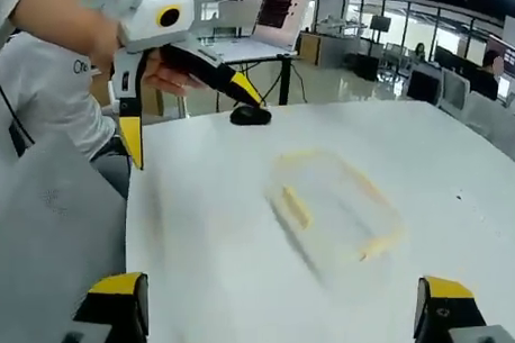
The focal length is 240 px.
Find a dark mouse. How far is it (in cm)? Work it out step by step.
Location: (247, 115)
Edge pixels: (231, 115), (271, 115)
Size in pixels = 271 − 231 = 40 px
True size ≈ 10.0 cm
Depth = focal length × true size / size in pixels = 240 × 10.0 / 40 = 60.0 cm
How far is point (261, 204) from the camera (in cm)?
35.4
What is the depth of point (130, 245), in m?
0.261
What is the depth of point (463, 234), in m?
0.311
